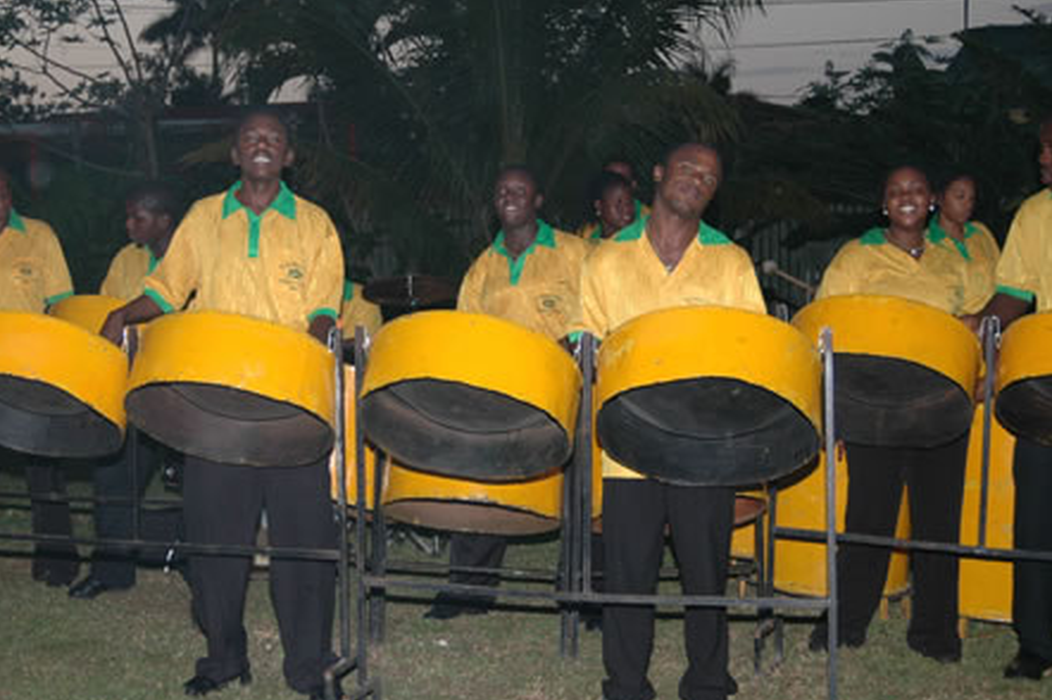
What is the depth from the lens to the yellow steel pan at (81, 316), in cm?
344.9
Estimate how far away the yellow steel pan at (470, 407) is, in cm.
242.3
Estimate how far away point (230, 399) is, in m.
2.52
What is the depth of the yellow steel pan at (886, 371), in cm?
263.5
